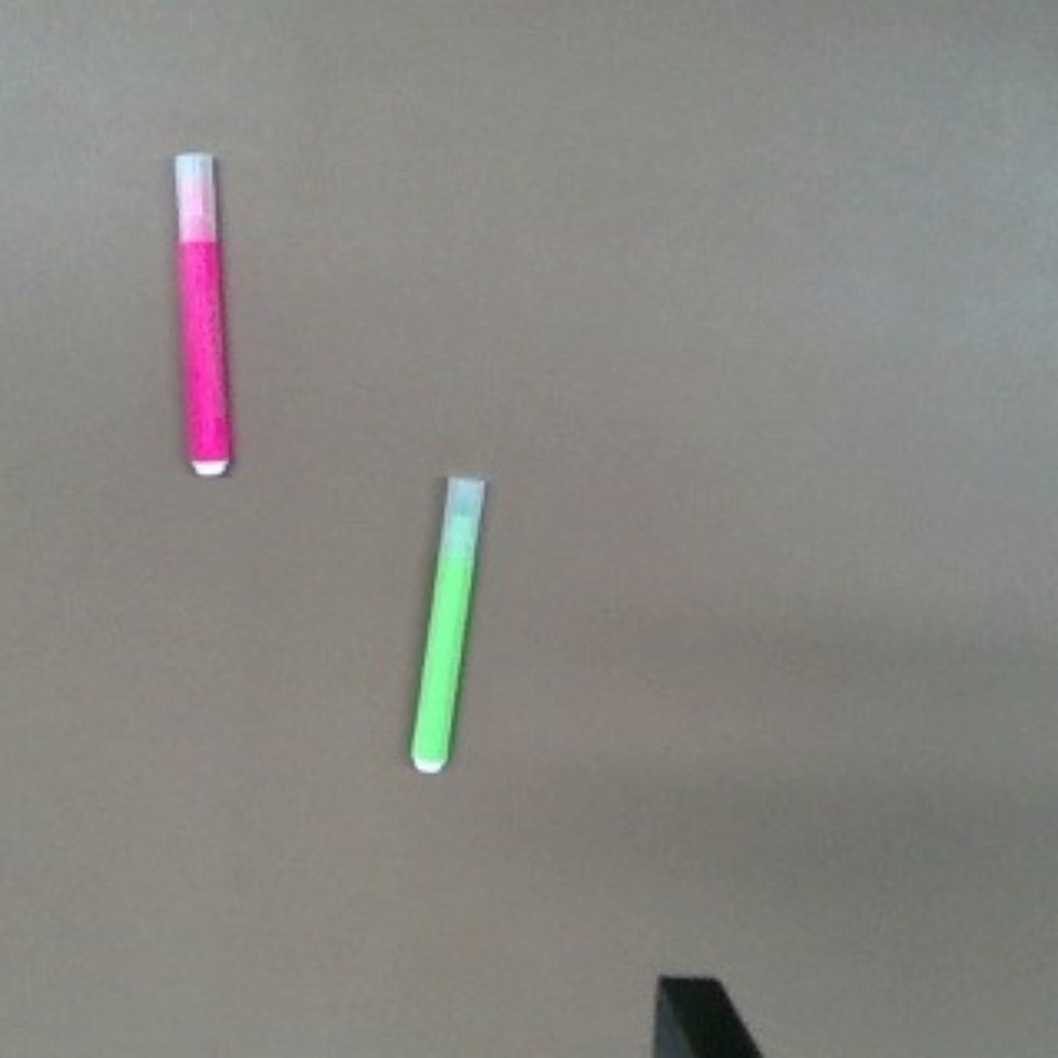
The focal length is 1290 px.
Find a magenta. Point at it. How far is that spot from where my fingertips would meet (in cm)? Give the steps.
Where the fingertips would meet: pixel (291, 1009), depth ≈ 16.4 cm
Magenta: pixel (197, 313), depth ≈ 54.0 cm
Ahead = object depth - fingertip depth = 54.0 - 16.4 = 37.6 cm
Right of the fingertips ≈ -6.4 cm
Down from the fingertips ≈ -15.6 cm
Total distance = sqrt(ahead^2 + right^2 + down^2) = sqrt(37.6^2 + (-6.4)^2 + (-15.6)^2) = 41.2 cm
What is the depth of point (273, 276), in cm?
54.3
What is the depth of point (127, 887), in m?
0.594
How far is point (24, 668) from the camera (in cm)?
57.4
